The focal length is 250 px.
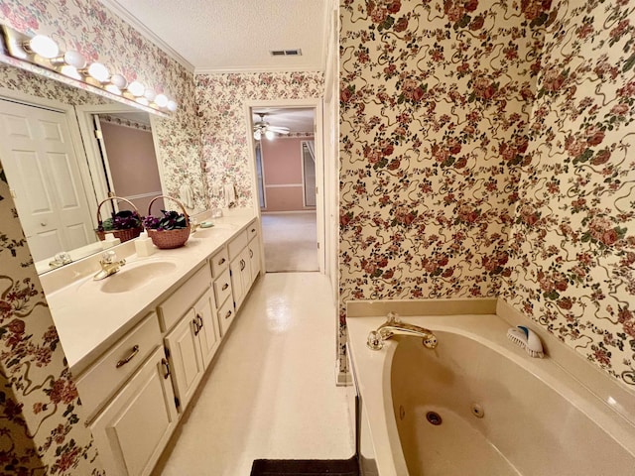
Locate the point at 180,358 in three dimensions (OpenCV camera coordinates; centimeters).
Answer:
(-69, 60, 125)

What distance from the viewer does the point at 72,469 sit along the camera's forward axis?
1.79 feet

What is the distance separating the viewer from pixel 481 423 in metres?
1.13

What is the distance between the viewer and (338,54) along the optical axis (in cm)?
107

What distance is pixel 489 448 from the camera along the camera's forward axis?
107cm

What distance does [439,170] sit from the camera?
1.17 metres

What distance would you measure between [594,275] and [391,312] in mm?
790

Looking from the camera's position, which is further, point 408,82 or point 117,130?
point 117,130

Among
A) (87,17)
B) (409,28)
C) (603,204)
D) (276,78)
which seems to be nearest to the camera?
(603,204)

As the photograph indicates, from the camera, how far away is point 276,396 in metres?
1.51

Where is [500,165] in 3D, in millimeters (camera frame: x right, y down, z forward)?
(853, -340, 1160)

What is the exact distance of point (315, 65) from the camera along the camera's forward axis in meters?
2.58

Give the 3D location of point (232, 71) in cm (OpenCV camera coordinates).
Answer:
(-89, -175, 262)

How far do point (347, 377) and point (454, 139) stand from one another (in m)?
1.45

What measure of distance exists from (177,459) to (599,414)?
1.69 m

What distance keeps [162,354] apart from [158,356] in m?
0.03

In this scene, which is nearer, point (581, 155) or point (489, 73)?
point (581, 155)

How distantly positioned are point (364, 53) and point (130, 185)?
1664 millimetres

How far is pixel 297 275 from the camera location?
3.23m

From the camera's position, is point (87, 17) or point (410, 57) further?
point (87, 17)

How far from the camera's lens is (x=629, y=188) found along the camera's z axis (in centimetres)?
75

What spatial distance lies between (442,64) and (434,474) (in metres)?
1.68

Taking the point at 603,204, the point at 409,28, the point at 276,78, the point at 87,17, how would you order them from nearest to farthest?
the point at 603,204 < the point at 409,28 < the point at 87,17 < the point at 276,78
